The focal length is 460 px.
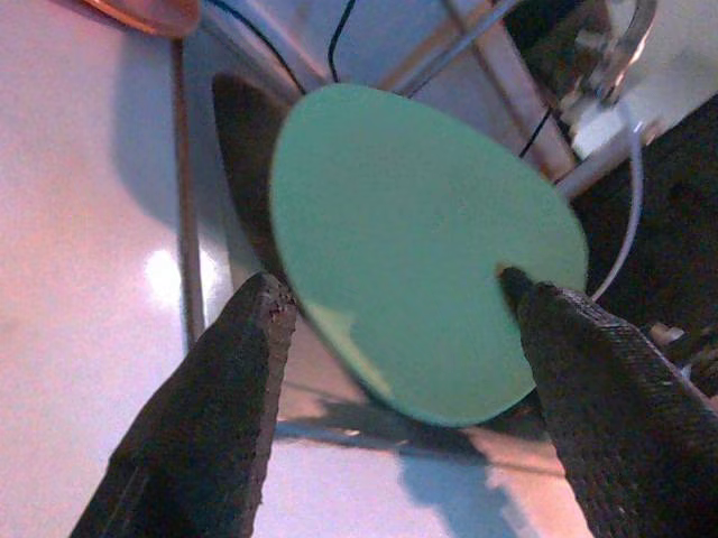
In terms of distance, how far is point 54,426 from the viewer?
12.0 cm

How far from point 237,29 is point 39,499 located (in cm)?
44.2

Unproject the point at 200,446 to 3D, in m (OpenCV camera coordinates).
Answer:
(-0.021, 0.023, 0.060)

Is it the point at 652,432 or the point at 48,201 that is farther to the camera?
the point at 48,201

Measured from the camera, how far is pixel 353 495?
19.7 centimetres

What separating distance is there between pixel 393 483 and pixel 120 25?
0.294 m

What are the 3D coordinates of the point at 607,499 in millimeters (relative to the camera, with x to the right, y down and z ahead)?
(36, 33, 67)

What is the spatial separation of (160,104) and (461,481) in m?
0.276

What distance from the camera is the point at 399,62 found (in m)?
0.554

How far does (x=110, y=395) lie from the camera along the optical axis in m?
0.136

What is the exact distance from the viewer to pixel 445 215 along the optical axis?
26.2cm

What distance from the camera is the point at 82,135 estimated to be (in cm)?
19.0

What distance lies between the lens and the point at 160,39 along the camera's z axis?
0.291 metres

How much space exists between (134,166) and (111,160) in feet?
0.033

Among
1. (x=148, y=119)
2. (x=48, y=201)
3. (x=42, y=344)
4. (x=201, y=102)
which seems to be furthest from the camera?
(x=201, y=102)

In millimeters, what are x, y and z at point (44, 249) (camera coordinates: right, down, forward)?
(-103, -8, 146)

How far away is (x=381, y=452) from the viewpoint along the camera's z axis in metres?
0.226

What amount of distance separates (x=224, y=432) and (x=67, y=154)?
164 millimetres

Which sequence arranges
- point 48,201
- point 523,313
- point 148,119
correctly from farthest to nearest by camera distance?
point 148,119 > point 48,201 > point 523,313

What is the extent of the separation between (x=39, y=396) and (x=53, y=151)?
0.331 feet

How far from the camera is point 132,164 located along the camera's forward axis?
0.203 metres

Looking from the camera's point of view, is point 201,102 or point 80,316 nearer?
point 80,316
